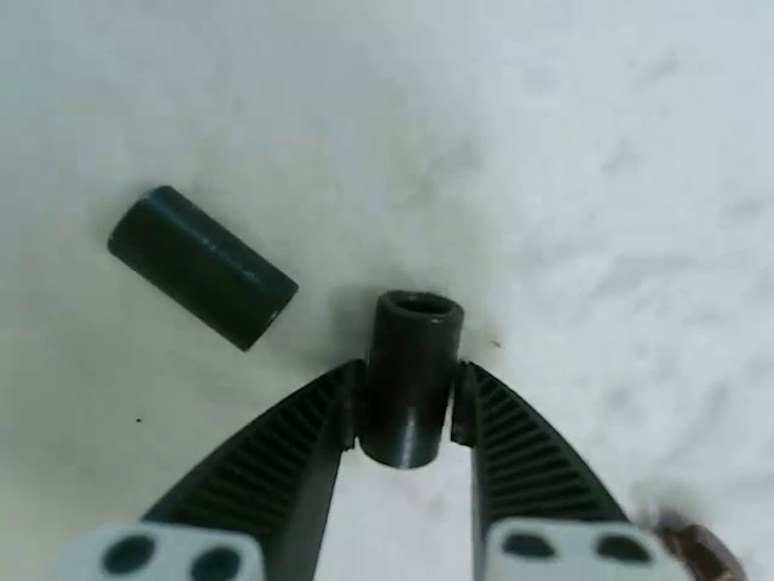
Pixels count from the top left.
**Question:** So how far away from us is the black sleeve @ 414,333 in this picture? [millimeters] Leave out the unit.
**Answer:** 117

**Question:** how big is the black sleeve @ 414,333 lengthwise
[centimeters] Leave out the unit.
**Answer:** 4

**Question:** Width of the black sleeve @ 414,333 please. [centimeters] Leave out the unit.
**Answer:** 2

